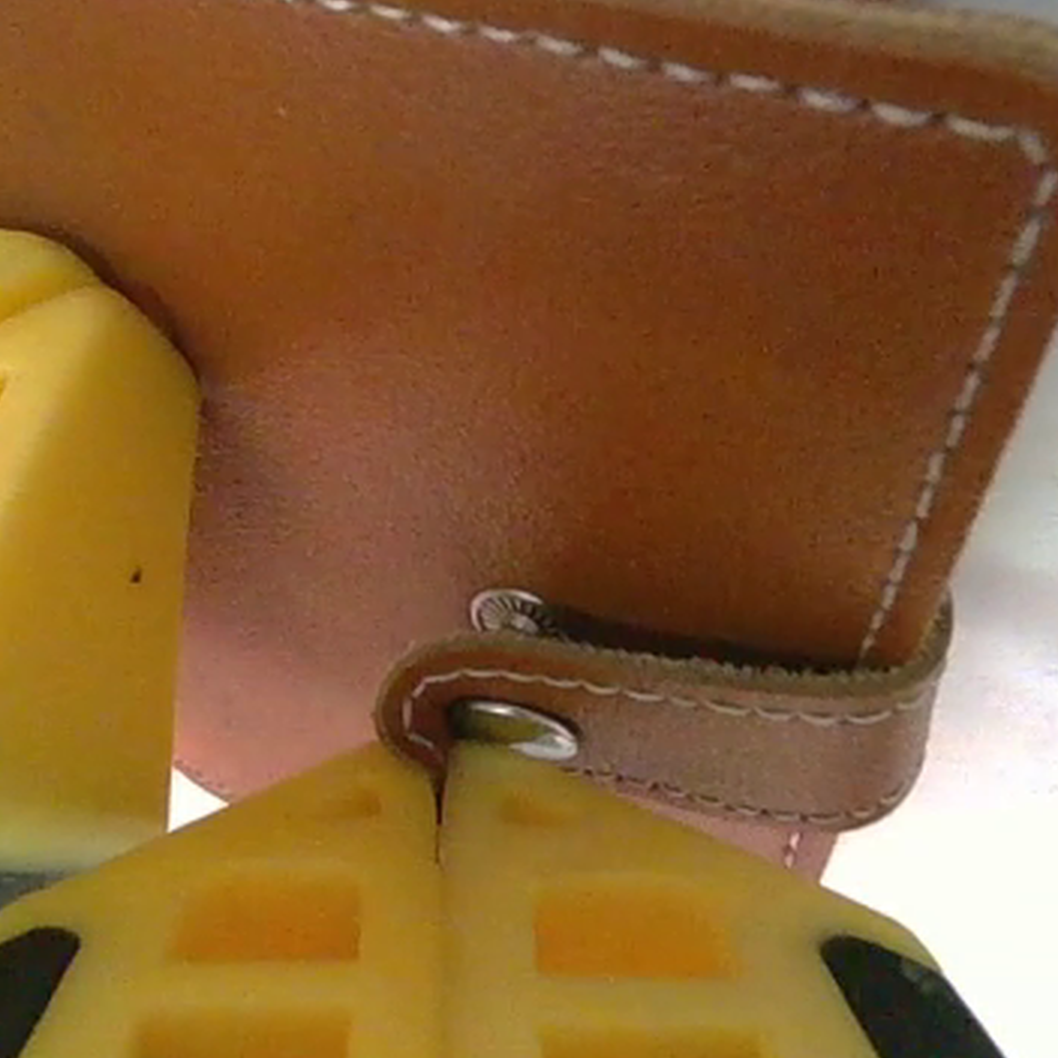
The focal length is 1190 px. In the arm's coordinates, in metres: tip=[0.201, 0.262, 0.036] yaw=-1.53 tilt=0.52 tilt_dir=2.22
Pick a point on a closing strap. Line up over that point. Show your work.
Closing strap: pixel (677, 707)
Spot straight below the gripper: (557, 575)
Gap right in the picture ≈ 0.015 m
Gap up in the picture ≈ 0.021 m (as if seen from straight overhead; perspective puts the point's pixel below the landing spot)
Picture right, in the arm's axes = (cos(yaw), sin(yaw)) = (cos(-1.53), sin(-1.53)) = (0.041, -0.999)
Picture up, in the arm's axes = (-sin(yaw), cos(yaw)) = (0.999, 0.041)
Move = gap right × picture right + gap up × picture up = 0.015 × (0.041, -0.999) + 0.021 × (0.999, 0.041) = (0.022, -0.014) m
Target = tip + move = (0.201, 0.262) + (0.022, -0.014) = (0.223, 0.248) m
Length of the move = √(0.022² + (-0.014)²) = 0.026 m
Already lined up (within 0.02 m)? 0.026 ≥ 0.02, so no
